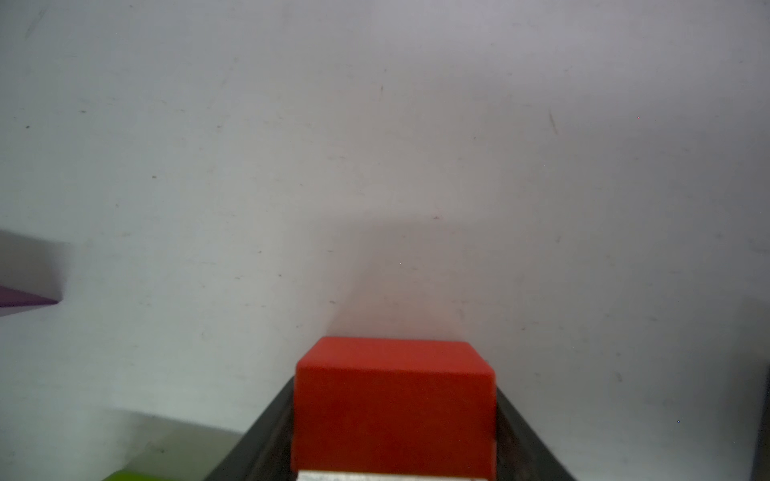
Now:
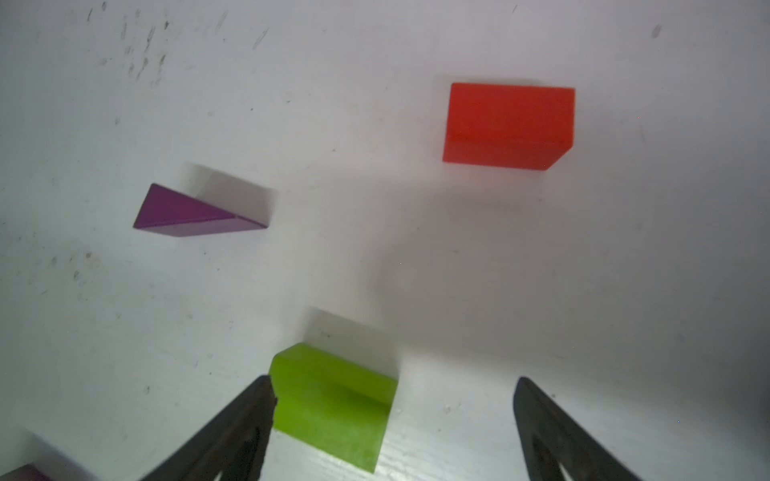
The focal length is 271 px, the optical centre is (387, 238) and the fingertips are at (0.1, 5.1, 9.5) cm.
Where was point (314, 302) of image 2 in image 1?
[137, 403]
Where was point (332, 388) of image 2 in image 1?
out of view
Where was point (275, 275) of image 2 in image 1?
[75, 373]
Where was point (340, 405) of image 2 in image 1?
out of view
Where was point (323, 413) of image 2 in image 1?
out of view
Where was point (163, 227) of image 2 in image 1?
out of view
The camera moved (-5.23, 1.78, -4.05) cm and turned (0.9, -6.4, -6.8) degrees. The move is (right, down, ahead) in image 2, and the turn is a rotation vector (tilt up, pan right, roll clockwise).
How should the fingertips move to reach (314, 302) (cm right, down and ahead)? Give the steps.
In image 1: (137, 403)
Lens distortion: small
With the camera's turn undone = (137, 403) rotated by (-0.9, 6.4, 6.8) degrees = (170, 367)
Parallax in x = 170 − 314 = -144 px
Pixels from centre = 170 − 387 = -217 px
Depth = (focal length × move right − pixels from centre × move ahead) / parallax = (271 × (-5.23) − (-217) × (-4.05)) / (-144) = (-1417.33 − 878.85) / (-144) = -2296.18 / (-144) = 15.9 cm
Right of the camera ≈ -4.3 cm
Down from the camera ≈ 3.5 cm
From the fingertips = (right, down, depth) − fingertips = (-4.3, 3.5, 15.9) − (0.1, 5.1, 9.5) = (-4.4, -1.6, 6.4) cm
Between the fingers? no
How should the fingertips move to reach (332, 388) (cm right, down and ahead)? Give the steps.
In image 1: out of view, so can't triangulate
Estimated depth ≈ 12.8 cm
Right of the camera ≈ -2.6 cm
Down from the camera ≈ 6.6 cm
From the fingertips = (right, down, depth) − fingertips = (-2.6, 6.6, 12.8) − (0.1, 5.1, 9.5) = (-2.7, 1.5, 3.3) cm
Between the fingers? no
